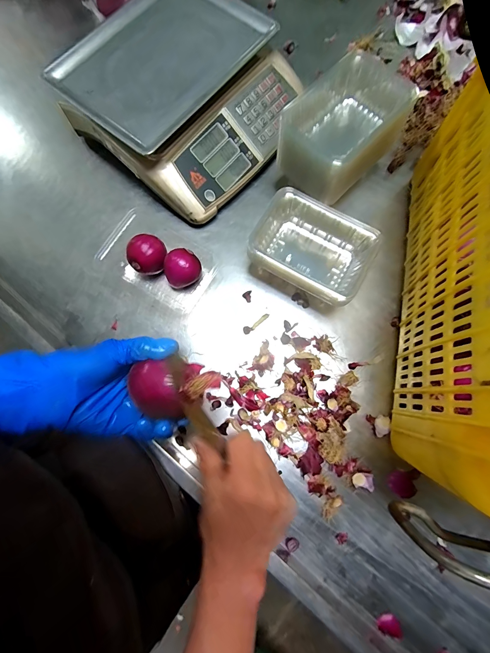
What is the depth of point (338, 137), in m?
0.455
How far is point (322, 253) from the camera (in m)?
0.456
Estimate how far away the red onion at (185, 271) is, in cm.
50.5
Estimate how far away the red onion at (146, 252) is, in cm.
50.9
